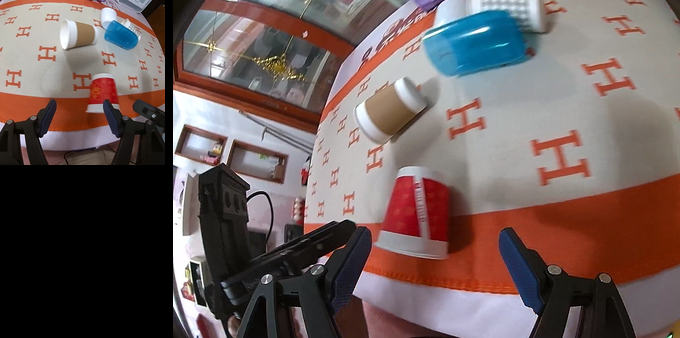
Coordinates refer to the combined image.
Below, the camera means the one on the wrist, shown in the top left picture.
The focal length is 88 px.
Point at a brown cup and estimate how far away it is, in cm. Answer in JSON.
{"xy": [78, 34], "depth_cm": 18.0}
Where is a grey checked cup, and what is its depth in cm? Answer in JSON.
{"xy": [132, 26], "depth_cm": 24.5}
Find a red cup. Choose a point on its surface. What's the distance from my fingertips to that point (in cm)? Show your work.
Where the fingertips would meet: pixel (80, 99), depth ≈ 13.1 cm
Red cup: pixel (102, 93), depth ≈ 15.7 cm
Forward = object depth − fingertip depth = 15.7 − 13.1 = 2.6 cm
Right of the fingertips ≈ 4.1 cm
Down from the fingertips ≈ -0.4 cm
Straight-line distance = √(forward² + right² + down²) = √(2.6² + 4.1² + (-0.4)²) = 4.9 cm
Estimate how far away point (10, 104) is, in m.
0.157
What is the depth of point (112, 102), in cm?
14.9
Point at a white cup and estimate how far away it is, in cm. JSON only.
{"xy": [109, 17], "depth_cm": 24.8}
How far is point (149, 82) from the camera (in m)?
0.282
